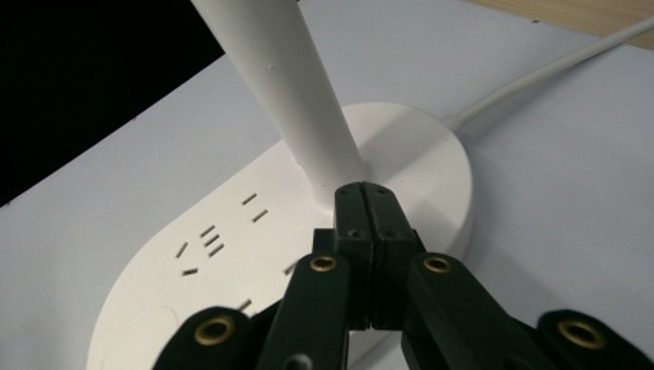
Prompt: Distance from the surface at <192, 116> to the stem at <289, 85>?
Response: 21.5 cm.

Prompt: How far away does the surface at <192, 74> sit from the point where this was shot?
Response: 37.2 cm.

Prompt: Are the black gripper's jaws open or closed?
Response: Closed, with the tips together.

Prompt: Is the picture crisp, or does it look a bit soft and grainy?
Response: It looks a bit soft and grainy.

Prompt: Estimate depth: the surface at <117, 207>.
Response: 24.2 cm.

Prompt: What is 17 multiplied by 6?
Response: 102

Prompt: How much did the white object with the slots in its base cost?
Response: I can't tell its price from the photo.

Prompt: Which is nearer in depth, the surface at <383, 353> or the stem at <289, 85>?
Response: The stem at <289, 85>.

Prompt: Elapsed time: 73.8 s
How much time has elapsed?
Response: 73.8 s

